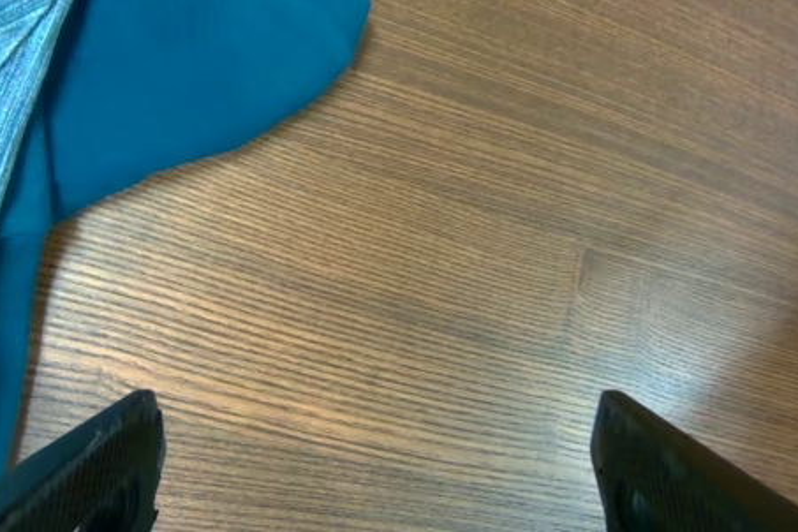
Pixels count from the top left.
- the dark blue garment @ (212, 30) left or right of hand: left
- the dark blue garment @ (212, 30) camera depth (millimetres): 197
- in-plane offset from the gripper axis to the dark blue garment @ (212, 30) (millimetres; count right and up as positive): -59, 43
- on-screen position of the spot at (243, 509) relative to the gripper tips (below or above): below
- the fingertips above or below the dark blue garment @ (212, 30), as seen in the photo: below
